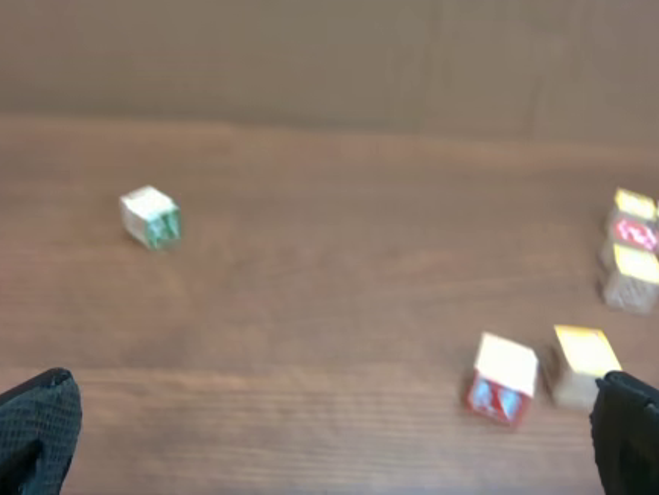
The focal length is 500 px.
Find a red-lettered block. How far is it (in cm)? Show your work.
Position in the image: (504, 380)
Edges: (493, 419), (514, 341)
Size in the image = sqrt((514 - 493)^2 + (419 - 341)^2) = 81 px
Actual size: about 4.5 cm
Distance from the camera = focal length * actual size / size in the image = 500 * 4.5 / 81 = 27.8 cm
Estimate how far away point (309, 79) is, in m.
0.586
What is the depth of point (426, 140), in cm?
59.4
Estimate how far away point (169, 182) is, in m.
0.473
